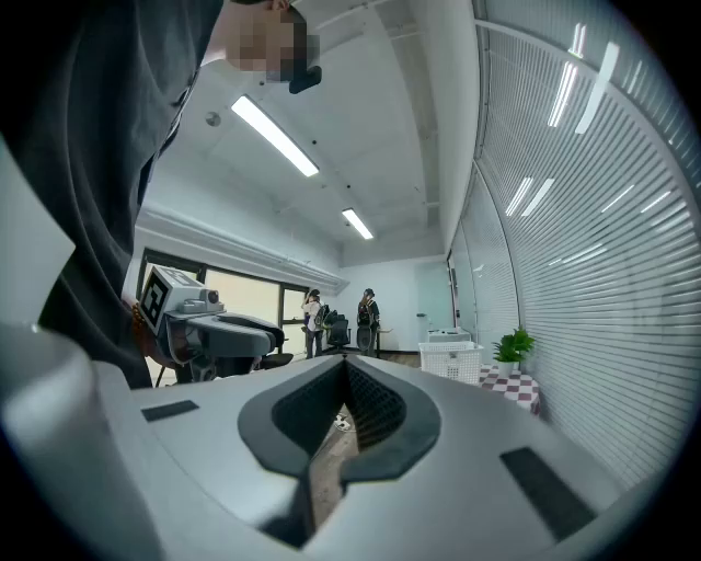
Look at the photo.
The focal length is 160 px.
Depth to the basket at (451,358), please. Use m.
0.75
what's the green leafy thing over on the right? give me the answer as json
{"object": "potted plant"}
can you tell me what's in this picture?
it's a fisheye view from a gripper in a white office-like room, with someone in dark clothes close by on the left, two people standing at the far end, and a white basket and a plant near a wall of blinds on the right.
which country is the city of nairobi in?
kenya
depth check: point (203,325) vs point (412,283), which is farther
point (412,283)
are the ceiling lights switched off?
no, they're on
